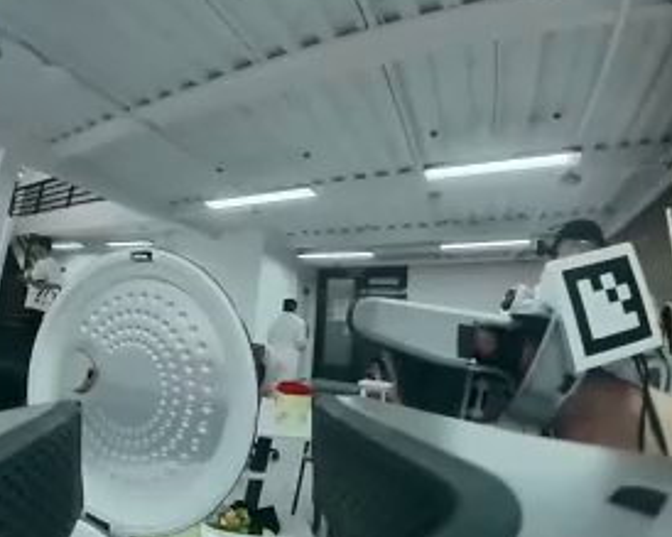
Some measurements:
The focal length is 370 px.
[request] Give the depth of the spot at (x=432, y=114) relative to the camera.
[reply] Roughly 2.88 m.
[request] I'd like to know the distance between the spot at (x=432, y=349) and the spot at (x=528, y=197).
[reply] Roughly 5.00 m.
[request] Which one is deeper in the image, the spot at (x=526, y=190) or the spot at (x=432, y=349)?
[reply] The spot at (x=526, y=190).
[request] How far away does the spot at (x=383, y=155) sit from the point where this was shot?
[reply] Roughly 3.56 m.
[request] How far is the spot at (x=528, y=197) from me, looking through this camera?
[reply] Roughly 4.58 m.
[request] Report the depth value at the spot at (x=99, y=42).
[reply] Roughly 1.73 m.
